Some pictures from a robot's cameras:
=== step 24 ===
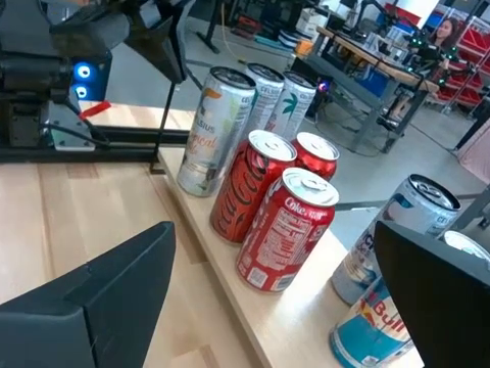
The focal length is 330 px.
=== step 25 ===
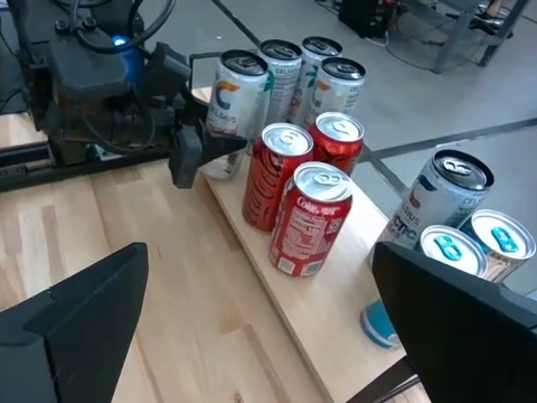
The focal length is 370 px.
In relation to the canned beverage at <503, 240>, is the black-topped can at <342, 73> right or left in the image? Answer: left
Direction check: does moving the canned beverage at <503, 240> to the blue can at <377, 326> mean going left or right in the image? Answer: left
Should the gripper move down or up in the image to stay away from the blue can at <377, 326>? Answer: up
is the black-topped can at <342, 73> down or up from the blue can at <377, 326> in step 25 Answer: up
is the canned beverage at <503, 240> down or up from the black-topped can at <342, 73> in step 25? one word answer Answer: down
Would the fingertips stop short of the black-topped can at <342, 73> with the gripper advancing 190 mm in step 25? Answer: yes
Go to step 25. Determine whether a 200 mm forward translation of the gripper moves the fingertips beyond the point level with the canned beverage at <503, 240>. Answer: yes
